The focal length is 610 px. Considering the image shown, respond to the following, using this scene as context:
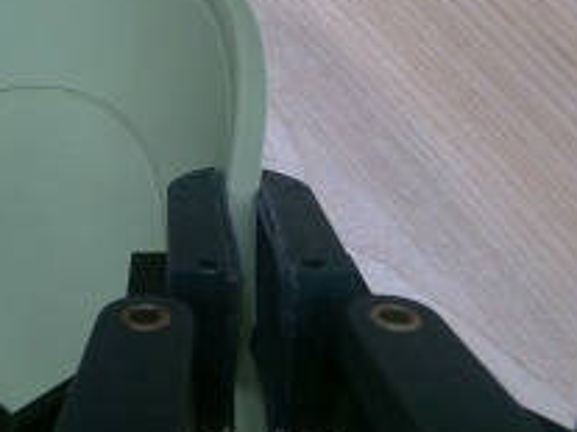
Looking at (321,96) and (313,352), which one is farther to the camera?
(321,96)

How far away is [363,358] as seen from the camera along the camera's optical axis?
6.9cm

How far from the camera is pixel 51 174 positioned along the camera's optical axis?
0.13 meters

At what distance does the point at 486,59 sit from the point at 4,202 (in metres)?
0.13

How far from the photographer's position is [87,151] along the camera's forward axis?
0.13 m

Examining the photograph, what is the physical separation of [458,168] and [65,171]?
3.81 inches

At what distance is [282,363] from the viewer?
0.260ft

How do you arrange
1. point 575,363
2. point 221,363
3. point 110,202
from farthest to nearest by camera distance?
point 575,363, point 110,202, point 221,363

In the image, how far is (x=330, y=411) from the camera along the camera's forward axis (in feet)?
0.27

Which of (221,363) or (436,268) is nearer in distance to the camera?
(221,363)

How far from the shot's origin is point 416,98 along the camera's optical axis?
0.17 m

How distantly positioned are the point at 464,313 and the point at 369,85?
0.06 metres

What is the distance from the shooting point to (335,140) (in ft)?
0.53

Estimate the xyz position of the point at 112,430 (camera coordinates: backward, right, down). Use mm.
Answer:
(-53, -16, 19)

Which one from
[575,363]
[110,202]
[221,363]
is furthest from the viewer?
[575,363]

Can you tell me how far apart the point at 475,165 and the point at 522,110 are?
0.78 inches

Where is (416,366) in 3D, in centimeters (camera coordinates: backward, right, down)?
(-6.6, 1.3, 1.5)

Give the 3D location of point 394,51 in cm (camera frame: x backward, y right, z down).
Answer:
(-16.7, 2.8, -4.4)

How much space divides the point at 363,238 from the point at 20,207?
83mm

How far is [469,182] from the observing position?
16.1 cm

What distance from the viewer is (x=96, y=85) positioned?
131 mm

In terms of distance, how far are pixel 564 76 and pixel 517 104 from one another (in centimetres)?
1.4
